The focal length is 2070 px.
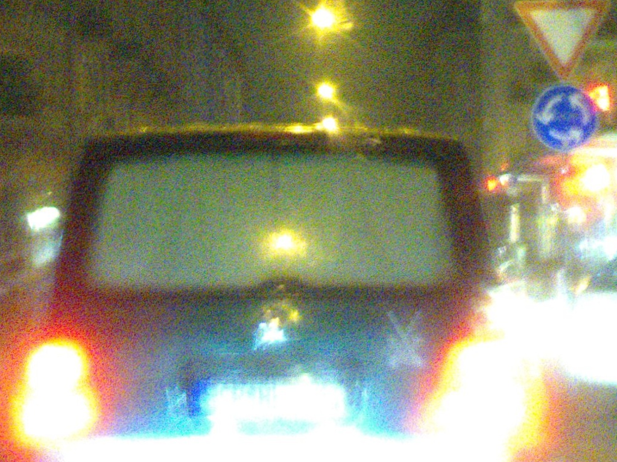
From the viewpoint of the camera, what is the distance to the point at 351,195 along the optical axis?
757 centimetres

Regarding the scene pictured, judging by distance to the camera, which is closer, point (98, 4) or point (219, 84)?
point (219, 84)

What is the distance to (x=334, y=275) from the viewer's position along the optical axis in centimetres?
752

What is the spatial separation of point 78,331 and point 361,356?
1.04m

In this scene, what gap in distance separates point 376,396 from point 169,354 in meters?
0.76

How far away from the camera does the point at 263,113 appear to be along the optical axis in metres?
7.52

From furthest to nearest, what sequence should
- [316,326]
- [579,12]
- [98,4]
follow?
[98,4] → [579,12] → [316,326]

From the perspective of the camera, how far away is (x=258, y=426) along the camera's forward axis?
7458 millimetres

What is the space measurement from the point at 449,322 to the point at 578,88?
11.1m

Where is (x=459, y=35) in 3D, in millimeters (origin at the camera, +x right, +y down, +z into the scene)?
(1352, -1735, 18430)

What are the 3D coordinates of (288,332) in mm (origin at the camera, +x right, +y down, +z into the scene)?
(-71, 367, 7474)

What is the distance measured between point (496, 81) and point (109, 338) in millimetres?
11343

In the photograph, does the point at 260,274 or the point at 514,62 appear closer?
the point at 260,274

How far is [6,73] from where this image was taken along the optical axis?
2092 inches

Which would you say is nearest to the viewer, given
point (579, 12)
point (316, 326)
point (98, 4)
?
point (316, 326)

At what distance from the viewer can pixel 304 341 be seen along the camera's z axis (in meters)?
7.47

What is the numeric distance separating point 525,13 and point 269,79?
11.1 meters

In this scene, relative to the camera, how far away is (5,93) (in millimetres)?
52668

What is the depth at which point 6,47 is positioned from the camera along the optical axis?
52.8 m

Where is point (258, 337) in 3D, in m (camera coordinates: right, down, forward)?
(-0.18, 0.38, 7.46)

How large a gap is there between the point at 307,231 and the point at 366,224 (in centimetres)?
23

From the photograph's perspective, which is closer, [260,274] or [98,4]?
[260,274]

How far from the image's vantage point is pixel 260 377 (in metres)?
7.47
